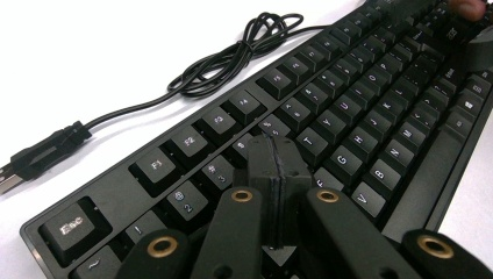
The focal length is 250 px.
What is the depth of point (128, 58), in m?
0.17
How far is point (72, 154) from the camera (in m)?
0.13
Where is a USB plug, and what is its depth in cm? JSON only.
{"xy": [38, 157], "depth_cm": 11.7}
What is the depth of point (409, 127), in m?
0.15
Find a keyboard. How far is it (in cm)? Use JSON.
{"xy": [369, 95], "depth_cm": 15.7}
